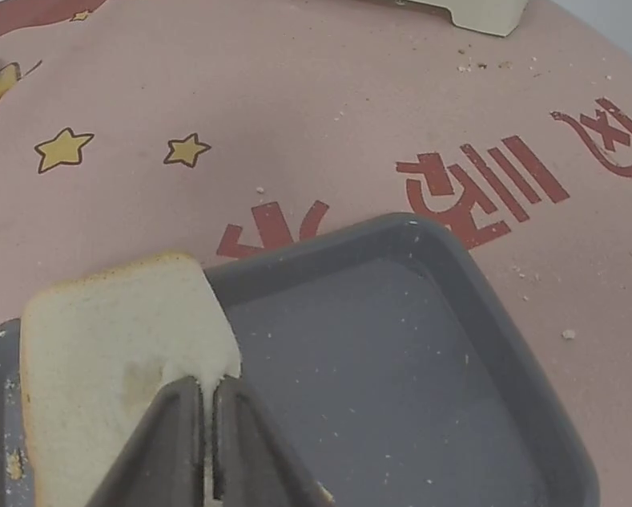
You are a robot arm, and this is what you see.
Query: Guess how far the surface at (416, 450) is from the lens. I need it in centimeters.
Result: ~11.0 cm
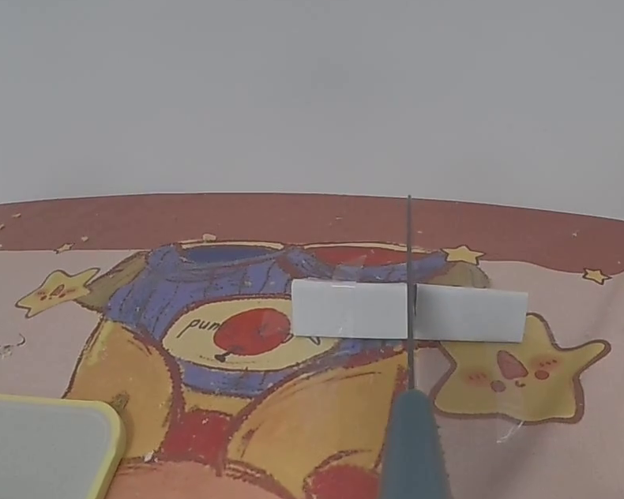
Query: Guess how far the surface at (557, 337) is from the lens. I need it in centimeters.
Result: ~17.8 cm
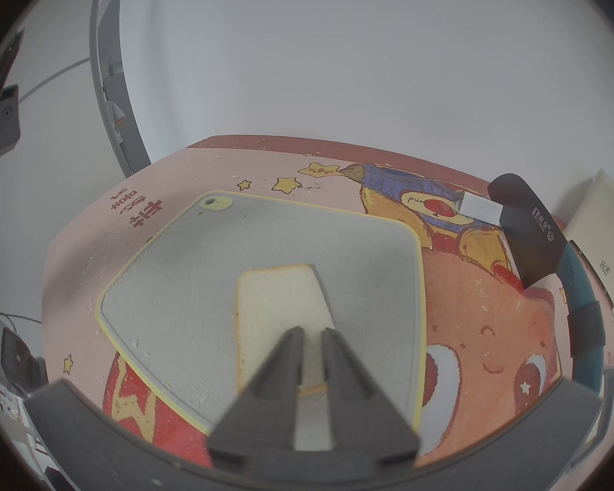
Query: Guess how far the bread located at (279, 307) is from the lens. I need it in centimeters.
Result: ~10.5 cm
